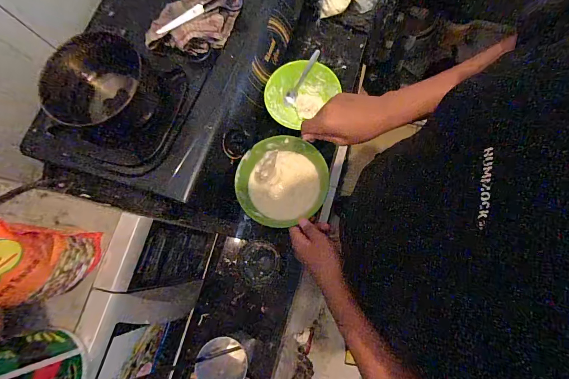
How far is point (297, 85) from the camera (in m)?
0.656
